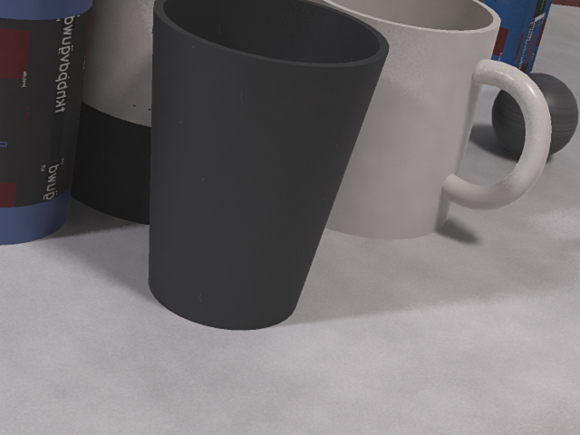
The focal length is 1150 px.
How far away does the point at <13, 346> sit from the point where this was shot, in mm? 353
How far would I have to move to get from the point at <141, 172> to the cup seen at <249, 149> in a straight line, in mm? 95
Is the cup seen at <249, 149> more than 700 mm from where the picture was taken? True or false? False
How far is the point at <526, 175> to the point at <13, 346>, in mm? 209
If I'm looking through this camera, how far away is the point at <378, 212>, in mm? 462
Next: the point at <229, 127> or the point at <410, 37>, which is closer to the camera? point at <229, 127>
